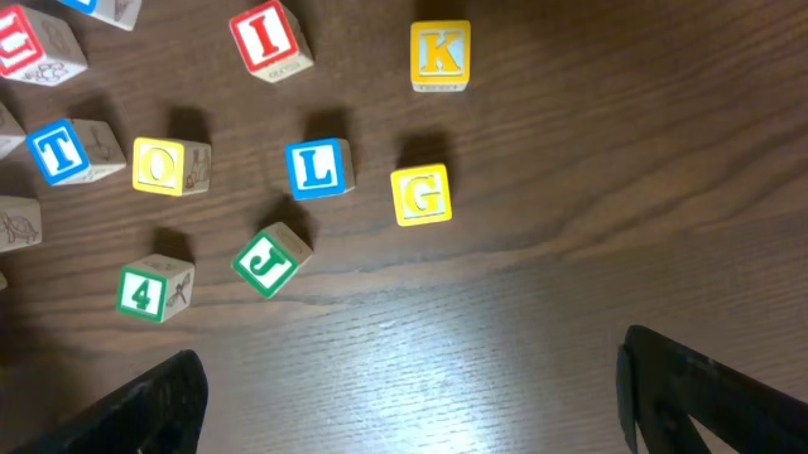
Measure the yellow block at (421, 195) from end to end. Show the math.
Real span ≈ 3.0 cm
Endpoints: (417, 166), (425, 222)
Apparent span = √((425 − 417)² + (222 − 166)²) = 57 px
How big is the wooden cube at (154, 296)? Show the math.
Real span ≈ 4.2 cm
Endpoints: (151, 321), (160, 255)
Apparent span = √((160 − 151)² + (321 − 255)²) = 67 px
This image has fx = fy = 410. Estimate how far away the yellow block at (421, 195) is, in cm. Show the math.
Depth = focal length × real span / apparent span = 410 × 3.0 / 57 = 21.6 cm
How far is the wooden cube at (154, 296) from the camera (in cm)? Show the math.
Depth = focal length × real span / apparent span = 410 × 4.2 / 67 = 25.7 cm
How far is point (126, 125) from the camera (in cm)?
25.6
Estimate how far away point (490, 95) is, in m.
0.238
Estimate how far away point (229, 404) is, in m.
0.286
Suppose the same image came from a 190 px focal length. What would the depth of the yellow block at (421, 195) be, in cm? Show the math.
Depth = focal length × real span / apparent span = 190 × 3.0 / 57 = 10.0 cm
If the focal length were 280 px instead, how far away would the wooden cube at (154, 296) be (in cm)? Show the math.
Depth = focal length × real span / apparent span = 280 × 4.2 / 67 = 17.6 cm
